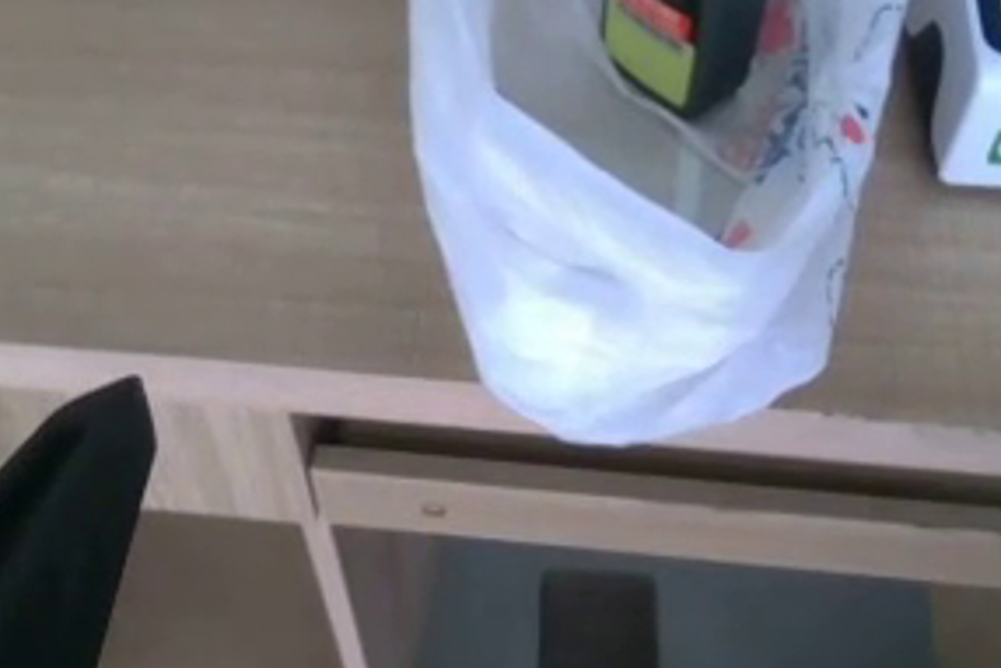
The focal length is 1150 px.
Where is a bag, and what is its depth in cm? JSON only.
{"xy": [642, 232], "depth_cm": 31.9}
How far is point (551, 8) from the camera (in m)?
0.504
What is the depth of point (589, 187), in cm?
31.9
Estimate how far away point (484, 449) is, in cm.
52.6
